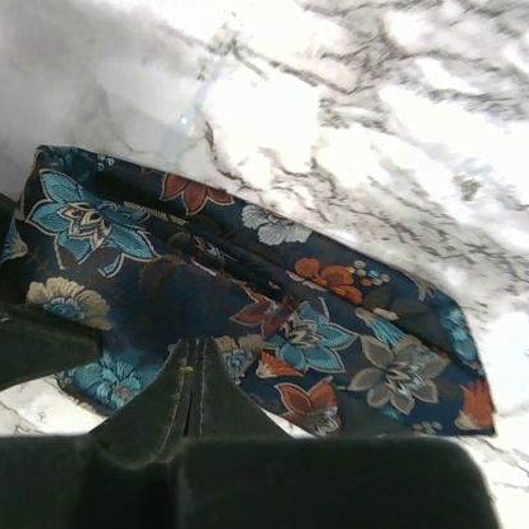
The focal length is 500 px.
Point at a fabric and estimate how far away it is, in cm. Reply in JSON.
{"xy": [152, 257], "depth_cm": 14.3}
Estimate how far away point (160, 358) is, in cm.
15.6
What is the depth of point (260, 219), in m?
0.182
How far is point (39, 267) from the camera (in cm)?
14.3
